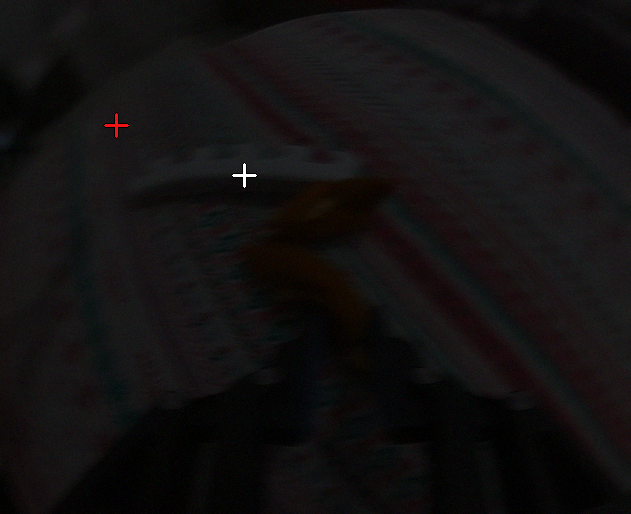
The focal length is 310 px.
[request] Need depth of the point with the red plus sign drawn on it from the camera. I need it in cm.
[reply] 21.7 cm
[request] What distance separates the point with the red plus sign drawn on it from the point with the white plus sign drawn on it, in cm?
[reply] 17.6 cm
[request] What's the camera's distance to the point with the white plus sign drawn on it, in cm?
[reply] 15.4 cm
